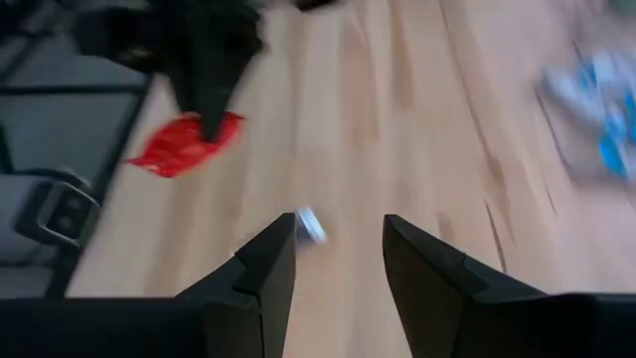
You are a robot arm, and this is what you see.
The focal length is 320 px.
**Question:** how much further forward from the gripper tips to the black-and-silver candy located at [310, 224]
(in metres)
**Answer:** 0.152 metres

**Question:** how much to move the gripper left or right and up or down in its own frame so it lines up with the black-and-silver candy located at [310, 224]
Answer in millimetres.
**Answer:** left 16 millimetres; down 80 millimetres

